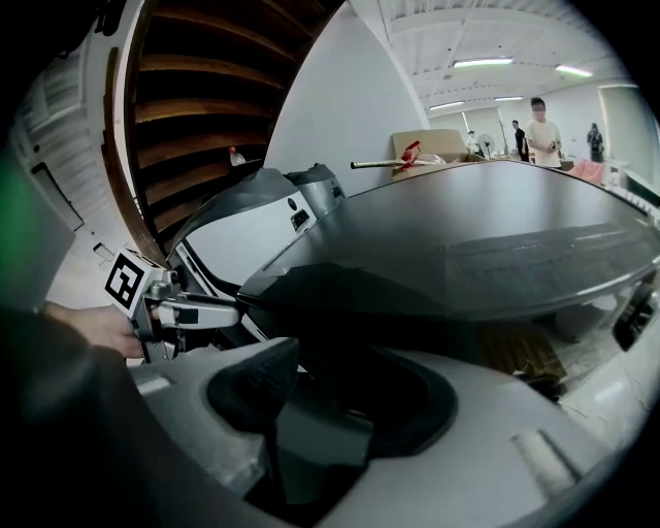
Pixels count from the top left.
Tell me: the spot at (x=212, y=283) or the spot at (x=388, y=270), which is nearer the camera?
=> spot at (x=388, y=270)
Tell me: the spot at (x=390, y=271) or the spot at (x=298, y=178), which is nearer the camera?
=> spot at (x=390, y=271)
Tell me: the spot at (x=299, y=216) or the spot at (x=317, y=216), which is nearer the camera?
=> spot at (x=299, y=216)
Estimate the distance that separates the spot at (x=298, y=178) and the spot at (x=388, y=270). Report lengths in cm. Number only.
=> 108.1
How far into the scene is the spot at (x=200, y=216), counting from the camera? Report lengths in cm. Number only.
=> 39.0
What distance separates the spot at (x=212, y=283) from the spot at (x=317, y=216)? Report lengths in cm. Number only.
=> 79.8
